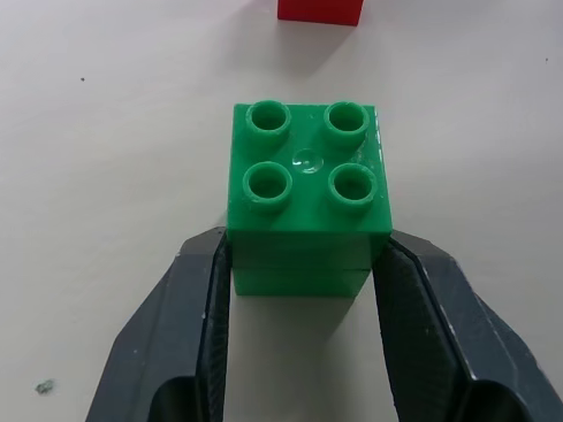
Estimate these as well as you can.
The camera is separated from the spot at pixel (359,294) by 11.1cm.
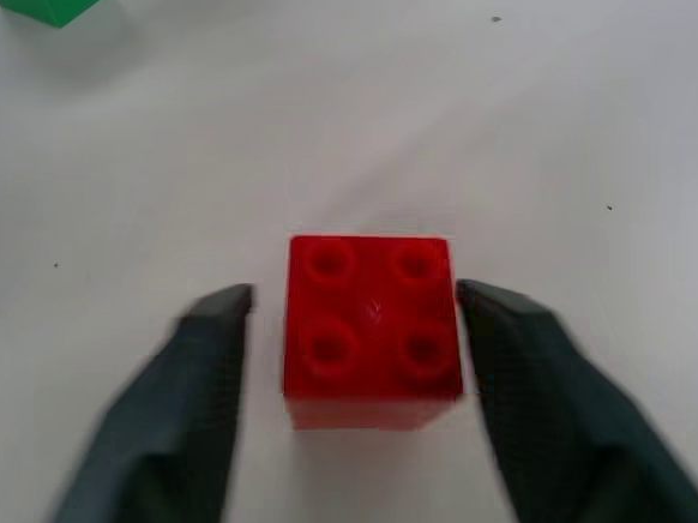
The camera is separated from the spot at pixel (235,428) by 8.9cm.
